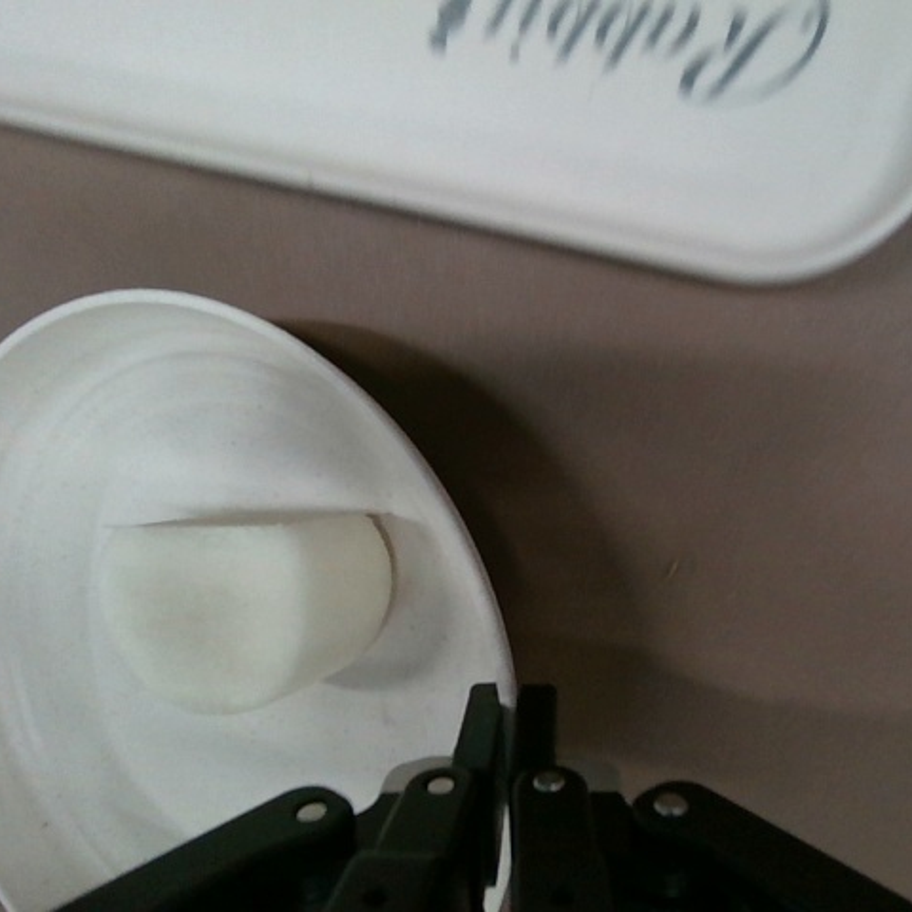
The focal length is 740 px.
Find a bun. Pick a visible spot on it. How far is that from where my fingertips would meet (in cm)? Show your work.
Where the fingertips would meet: pixel (512, 726), depth ≈ 16.4 cm
Bun: pixel (242, 610), depth ≈ 15.4 cm
Ahead = object depth - fingertip depth = 15.4 - 16.4 = -1.0 cm
Right of the fingertips ≈ -5.6 cm
Down from the fingertips ≈ -2.8 cm
Distance = √(ahead² + right² + down²) = √((-1.0)² + (-5.6)² + (-2.8)²) = 6.3 cm
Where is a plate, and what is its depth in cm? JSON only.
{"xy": [63, 437], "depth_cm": 19.1}
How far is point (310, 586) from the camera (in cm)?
15.7
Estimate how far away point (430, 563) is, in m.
0.175
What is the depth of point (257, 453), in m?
0.184
